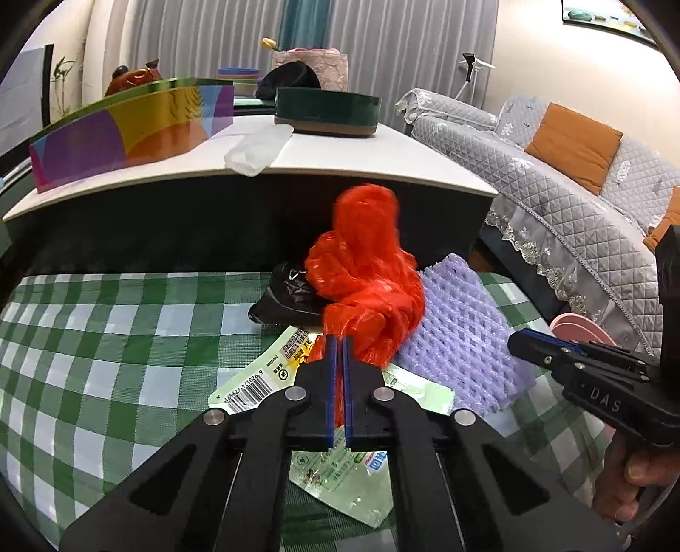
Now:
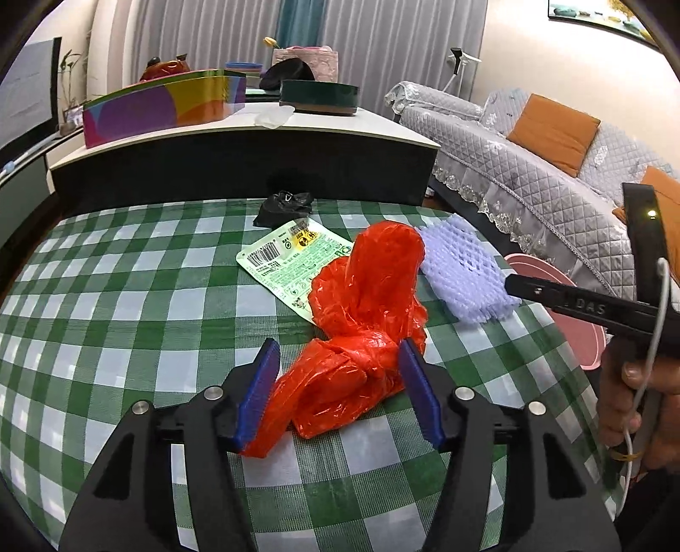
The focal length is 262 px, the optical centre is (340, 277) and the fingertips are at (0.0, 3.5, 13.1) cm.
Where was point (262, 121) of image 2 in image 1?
[235, 160]
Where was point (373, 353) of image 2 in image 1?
out of view
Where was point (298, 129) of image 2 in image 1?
[293, 172]
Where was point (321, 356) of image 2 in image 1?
out of view
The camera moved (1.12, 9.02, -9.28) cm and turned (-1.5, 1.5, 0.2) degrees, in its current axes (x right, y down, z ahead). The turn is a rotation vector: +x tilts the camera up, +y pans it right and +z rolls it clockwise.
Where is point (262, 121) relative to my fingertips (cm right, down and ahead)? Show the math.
Match in image 1: (235, 160)
Lens distortion: too large to triangulate
Depth by eye ≈ 24.0 cm
Right of the camera ≈ -8.4 cm
Down from the camera ≈ -17.0 cm
Offset = (right, down, depth) - fingertips = (-8.4, -17.0, 24.0) - (0.0, 3.5, 13.1) = (-8.4, -20.5, 10.9) cm
Is that point where the fingertips would close? no
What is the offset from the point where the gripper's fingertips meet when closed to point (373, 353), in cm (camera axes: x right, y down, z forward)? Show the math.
Match in image 1: out of view, so can't triangulate
Depth by eye ≈ 12.2 cm
Right of the camera ≈ 1.6 cm
Down from the camera ≈ 3.7 cm
Offset = (right, down, depth) - fingertips = (1.6, 3.7, 12.2) - (0.0, 3.5, 13.1) = (1.6, 0.2, -0.9) cm
Is that point where the fingertips would close? yes
